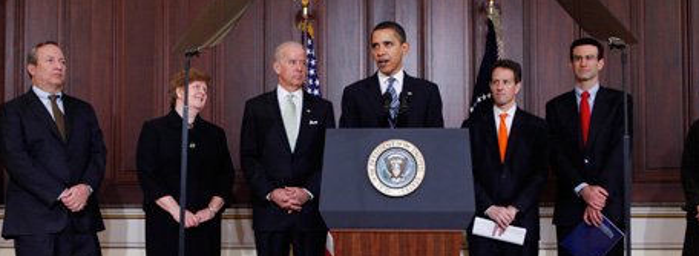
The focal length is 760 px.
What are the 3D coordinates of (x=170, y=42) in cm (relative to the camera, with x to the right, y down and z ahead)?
(-129, -62, 543)

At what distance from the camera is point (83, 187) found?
3733 mm

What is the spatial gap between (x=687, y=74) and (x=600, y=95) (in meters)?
1.55

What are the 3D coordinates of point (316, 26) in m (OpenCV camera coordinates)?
(-0.24, -0.72, 5.41)

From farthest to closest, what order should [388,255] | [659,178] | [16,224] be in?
[659,178]
[16,224]
[388,255]

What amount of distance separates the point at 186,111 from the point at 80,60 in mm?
2536

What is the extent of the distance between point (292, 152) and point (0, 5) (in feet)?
9.75

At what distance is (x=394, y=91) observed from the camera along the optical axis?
3.68 metres

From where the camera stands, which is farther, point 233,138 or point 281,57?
point 233,138

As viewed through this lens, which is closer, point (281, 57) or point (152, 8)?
point (281, 57)

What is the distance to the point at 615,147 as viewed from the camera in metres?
3.99

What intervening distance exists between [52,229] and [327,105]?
4.94 ft

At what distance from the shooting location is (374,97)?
3.74 meters

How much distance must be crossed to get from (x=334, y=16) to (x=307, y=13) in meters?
0.21

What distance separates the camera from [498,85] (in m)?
3.96

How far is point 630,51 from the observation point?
17.3 ft

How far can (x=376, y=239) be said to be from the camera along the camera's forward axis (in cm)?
282

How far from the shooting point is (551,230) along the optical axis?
4.97 metres

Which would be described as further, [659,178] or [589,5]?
[659,178]

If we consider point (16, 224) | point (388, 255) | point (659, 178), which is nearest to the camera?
point (388, 255)

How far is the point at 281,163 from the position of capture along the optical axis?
3.83 m

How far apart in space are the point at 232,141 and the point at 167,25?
3.17 feet

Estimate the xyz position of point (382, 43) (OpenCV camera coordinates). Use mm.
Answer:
(157, -402, 3616)
